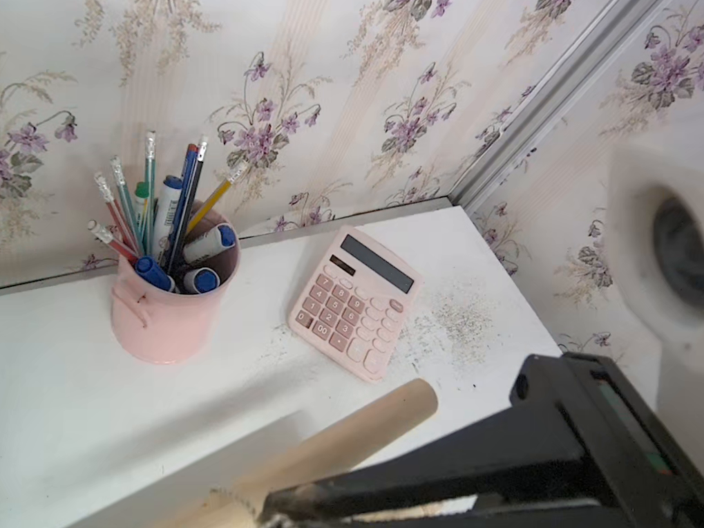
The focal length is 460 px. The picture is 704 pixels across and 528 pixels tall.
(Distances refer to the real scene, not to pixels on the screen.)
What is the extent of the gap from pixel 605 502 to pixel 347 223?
0.568m

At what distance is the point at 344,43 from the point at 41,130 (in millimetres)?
261

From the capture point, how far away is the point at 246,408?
1.393ft

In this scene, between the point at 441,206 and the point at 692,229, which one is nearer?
the point at 692,229

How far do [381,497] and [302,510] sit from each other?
19mm

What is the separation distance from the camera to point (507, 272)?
809 mm

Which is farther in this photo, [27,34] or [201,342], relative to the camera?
[201,342]

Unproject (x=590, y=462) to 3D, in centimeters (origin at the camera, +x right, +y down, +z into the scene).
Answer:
(5.4, 4.3, 11.3)

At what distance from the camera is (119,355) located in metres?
0.394

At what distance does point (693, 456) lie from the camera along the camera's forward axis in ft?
0.380

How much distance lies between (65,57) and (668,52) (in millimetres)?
649

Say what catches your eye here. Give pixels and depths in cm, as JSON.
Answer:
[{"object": "white table", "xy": [49, 396], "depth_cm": 35.0}, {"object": "aluminium corner rail", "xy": [578, 59], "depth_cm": 65.4}]

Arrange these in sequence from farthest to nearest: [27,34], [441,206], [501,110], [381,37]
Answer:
[441,206] → [501,110] → [381,37] → [27,34]

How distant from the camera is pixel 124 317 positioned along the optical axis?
0.368 metres

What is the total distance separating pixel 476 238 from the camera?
2.470 feet

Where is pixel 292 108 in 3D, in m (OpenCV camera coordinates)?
(-0.060, -0.140, 0.454)

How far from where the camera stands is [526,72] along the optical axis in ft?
2.113

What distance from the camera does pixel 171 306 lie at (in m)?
0.333
